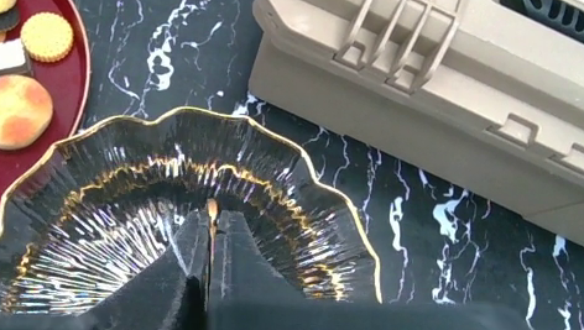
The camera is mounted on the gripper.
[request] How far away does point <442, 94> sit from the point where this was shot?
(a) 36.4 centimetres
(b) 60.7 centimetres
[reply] (a) 36.4 centimetres
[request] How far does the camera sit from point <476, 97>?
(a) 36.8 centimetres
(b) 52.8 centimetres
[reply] (a) 36.8 centimetres
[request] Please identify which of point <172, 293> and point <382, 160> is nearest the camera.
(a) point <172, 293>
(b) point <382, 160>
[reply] (a) point <172, 293>
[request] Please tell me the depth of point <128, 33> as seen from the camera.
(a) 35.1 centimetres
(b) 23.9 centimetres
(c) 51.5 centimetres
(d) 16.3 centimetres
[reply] (c) 51.5 centimetres
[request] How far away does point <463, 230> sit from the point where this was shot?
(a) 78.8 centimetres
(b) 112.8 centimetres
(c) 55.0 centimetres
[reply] (c) 55.0 centimetres
